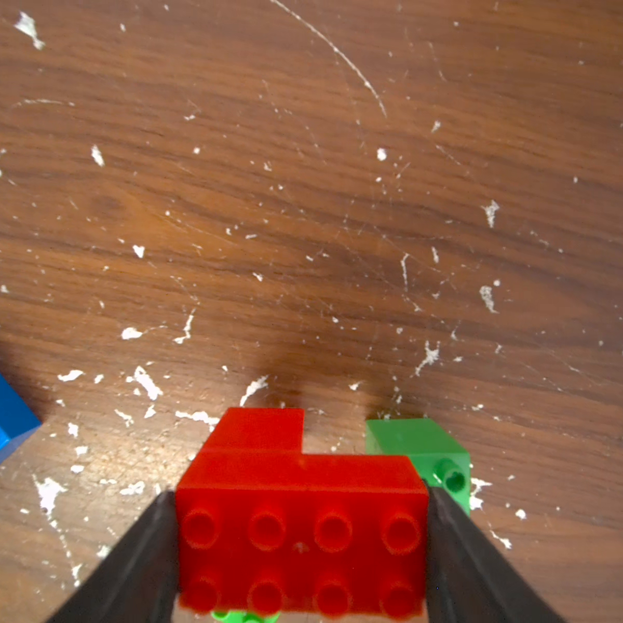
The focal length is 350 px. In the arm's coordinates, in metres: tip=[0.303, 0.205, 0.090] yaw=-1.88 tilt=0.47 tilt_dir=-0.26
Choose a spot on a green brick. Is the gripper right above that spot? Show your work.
Green brick: at (414, 437)
Spot straight below the gripper: (291, 513)
Gap right in the picture ≈ 0.050 m
Gap up in the picture ≈ 0.003 m
Picture right, in the arm's axes = (cos(yaw), sin(yaw)) = (cos(-1.88), sin(-1.88)) = (-0.304, -0.953)
Picture up, in the arm's axes = (-sin(yaw), cos(yaw)) = (0.953, -0.304)
Move = gap right × picture right + gap up × picture up = 0.050 × (-0.304, -0.953) + 0.003 × (0.953, -0.304) = (-0.012, -0.049) m
Goal = tip + move = (0.303, 0.205) + (-0.012, -0.049) = (0.291, 0.156) m
Distance to move = √((-0.012)² + (-0.049)²) = 0.050 m
Lined up (within 0.02 m)? 0.050 ≥ 0.02, so no
